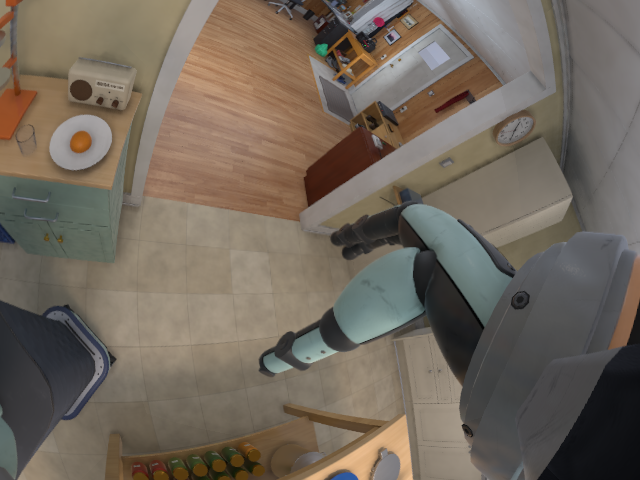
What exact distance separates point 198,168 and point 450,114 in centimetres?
294.1

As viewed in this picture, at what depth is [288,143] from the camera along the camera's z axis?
2.443 m

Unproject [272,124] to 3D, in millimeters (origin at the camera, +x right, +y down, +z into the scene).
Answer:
(-480, -1166, 2385)

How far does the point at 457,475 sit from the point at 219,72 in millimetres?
4799

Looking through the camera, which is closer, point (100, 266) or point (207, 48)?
point (100, 266)

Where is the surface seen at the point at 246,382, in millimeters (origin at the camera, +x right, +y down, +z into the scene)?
(-456, 884, 1380)

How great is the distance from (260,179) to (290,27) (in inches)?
159.22

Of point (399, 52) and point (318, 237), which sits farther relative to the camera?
point (399, 52)

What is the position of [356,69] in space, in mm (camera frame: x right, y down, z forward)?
(680, -3178, 4027)

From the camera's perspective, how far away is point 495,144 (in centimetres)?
128.9

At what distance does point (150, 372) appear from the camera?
1.036 metres

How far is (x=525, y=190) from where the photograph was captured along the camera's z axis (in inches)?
49.81

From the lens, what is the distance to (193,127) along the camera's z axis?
1743 mm

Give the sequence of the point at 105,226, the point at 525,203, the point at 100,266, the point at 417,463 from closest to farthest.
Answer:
1. the point at 105,226
2. the point at 100,266
3. the point at 525,203
4. the point at 417,463

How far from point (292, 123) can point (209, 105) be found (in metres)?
0.974

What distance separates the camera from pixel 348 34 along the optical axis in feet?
11.998

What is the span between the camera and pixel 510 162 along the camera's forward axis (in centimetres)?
134.3

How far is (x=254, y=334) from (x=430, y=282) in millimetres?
1659

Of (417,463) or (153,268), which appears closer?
(153,268)

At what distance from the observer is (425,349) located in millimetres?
2134

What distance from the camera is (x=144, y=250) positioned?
125.2 cm

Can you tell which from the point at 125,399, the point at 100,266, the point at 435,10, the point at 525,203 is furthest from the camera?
the point at 435,10

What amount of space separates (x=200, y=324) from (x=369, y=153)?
1.629 meters
